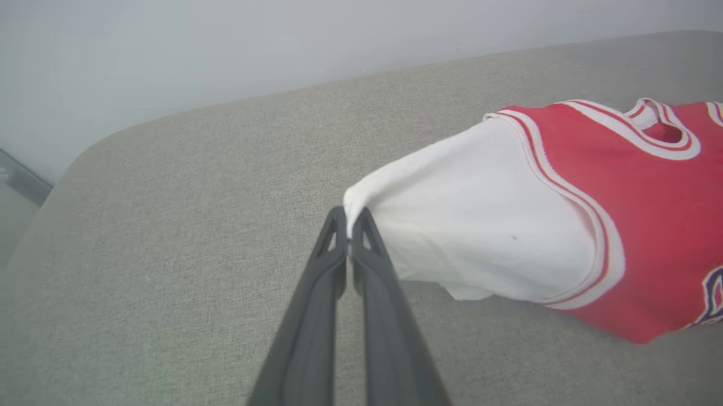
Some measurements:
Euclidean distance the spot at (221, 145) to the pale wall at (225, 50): 0.26 meters
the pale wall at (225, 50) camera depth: 0.47 meters
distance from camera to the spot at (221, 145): 0.32 meters
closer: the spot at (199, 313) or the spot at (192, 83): the spot at (199, 313)
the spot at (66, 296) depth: 0.22 meters
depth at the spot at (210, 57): 0.48 meters
